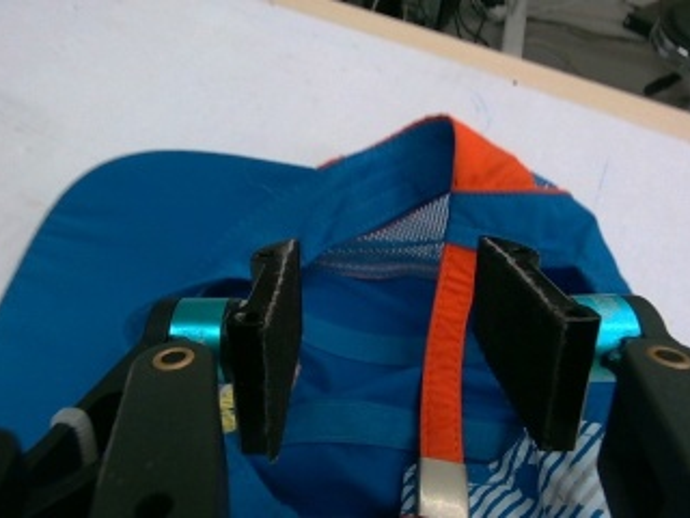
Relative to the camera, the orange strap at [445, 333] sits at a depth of 17.2 cm.
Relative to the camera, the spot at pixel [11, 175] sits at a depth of 23.8 cm.
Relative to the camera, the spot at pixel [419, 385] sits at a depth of 17.3 cm.
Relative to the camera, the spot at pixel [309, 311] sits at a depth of 19.4 cm.
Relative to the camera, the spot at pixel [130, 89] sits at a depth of 28.7 cm.
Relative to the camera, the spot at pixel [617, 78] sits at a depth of 151.3 cm.
